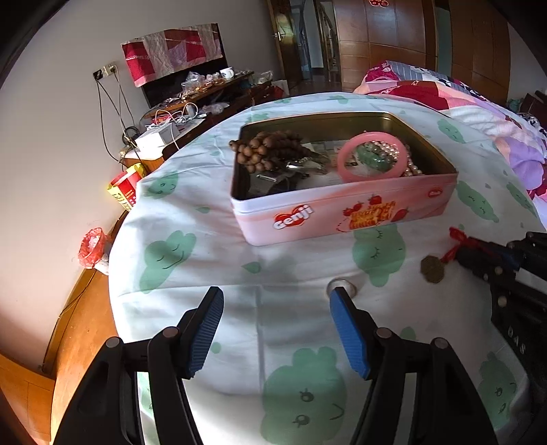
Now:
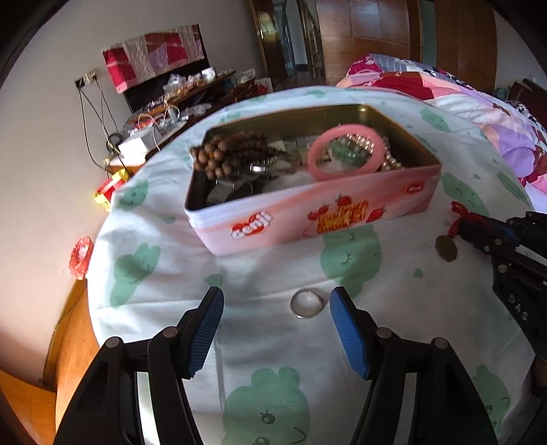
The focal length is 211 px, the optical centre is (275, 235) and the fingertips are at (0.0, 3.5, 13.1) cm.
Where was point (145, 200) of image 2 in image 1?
[175, 189]
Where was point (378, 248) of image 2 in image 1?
[402, 244]
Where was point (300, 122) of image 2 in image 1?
[328, 126]
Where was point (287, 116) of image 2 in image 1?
[315, 120]
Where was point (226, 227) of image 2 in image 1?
[270, 217]
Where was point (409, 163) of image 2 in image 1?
[428, 170]
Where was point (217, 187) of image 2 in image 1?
[260, 180]
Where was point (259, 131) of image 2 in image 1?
[295, 132]
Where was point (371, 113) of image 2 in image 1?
[394, 122]
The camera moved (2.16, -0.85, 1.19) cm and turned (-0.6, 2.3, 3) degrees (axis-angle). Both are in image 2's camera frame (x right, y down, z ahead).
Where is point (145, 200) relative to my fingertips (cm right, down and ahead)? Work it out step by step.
Same point in image 1: (175, 189)
Lens distortion: too large to triangulate
Depth ≈ 21.0 cm
Right of the camera ≈ -15.3 cm
Down from the camera ≈ -4.2 cm
Offset = (right, down, depth) − fingertips = (-15.3, -4.2, 21.0) − (0.0, 3.5, 13.1) = (-15.3, -7.7, 7.9) cm
Between the fingers? no
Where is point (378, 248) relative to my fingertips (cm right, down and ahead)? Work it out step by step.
Same point in image 1: (402, 244)
Lens distortion: too large to triangulate
Depth ≈ 14.0 cm
Right of the camera ≈ 7.5 cm
Down from the camera ≈ 0.9 cm
Offset = (right, down, depth) − fingertips = (7.5, 0.9, 14.0) − (0.0, 3.5, 13.1) = (7.5, -2.6, 0.9) cm
Between the fingers? no
